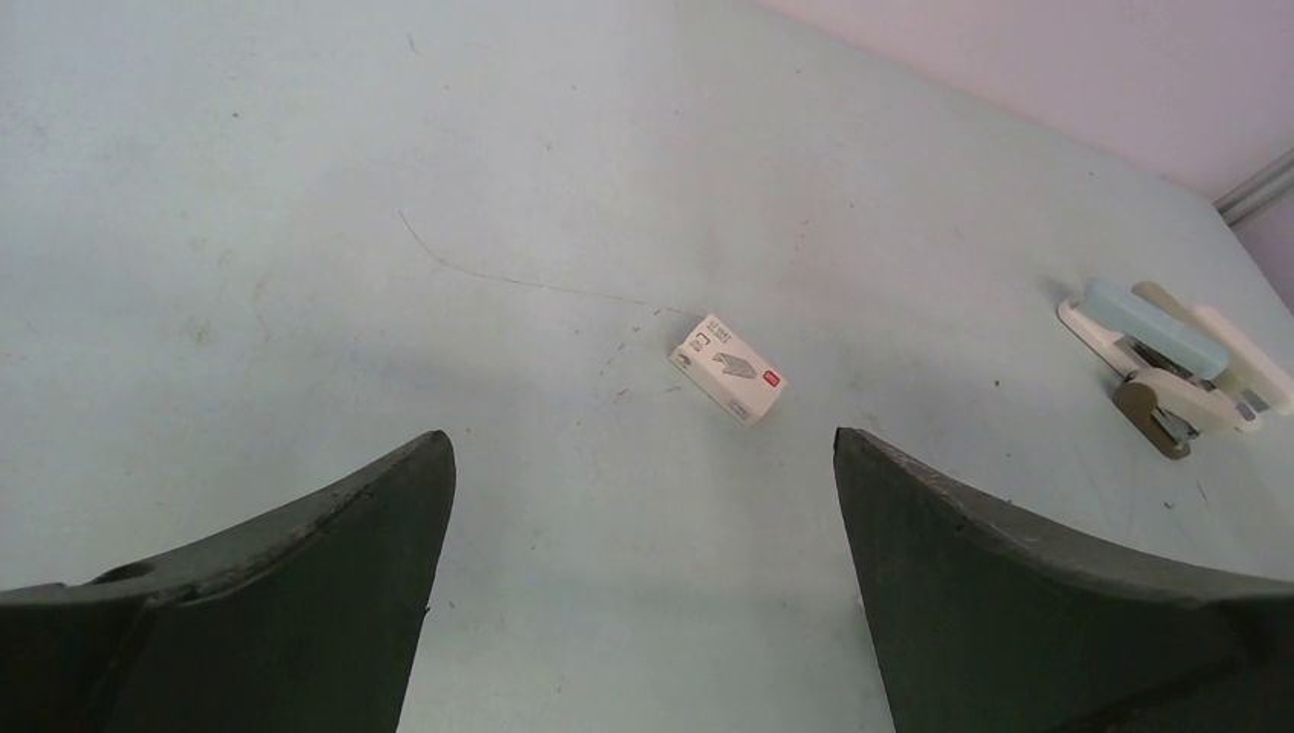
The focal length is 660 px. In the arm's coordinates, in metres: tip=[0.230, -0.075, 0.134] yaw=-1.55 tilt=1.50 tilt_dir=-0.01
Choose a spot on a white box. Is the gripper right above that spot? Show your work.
White box: pixel (716, 359)
Going straight down, the gripper lands at: (521, 600)
Error right in the image ≈ 0.082 m
Error up in the image ≈ 0.120 m
Image right, in the arm's axes = (cos(yaw), sin(yaw)) = (cos(-1.55), sin(-1.55)) = (0.021, -1.000)
Image up, in the arm's axes = (-sin(yaw), cos(yaw)) = (1.000, 0.021)
Move = error right · image right + error up · image up = 0.082 · (0.021, -1.000) + 0.120 · (1.000, 0.021) = (0.122, -0.079) m
Target = tip + move = (0.230, -0.075) + (0.122, -0.079) = (0.352, -0.154) m
Length of the move = √(0.122² + (-0.079)²) = 0.145 m
Lined up (within 0.02 m)? 0.145 ≥ 0.02, so no
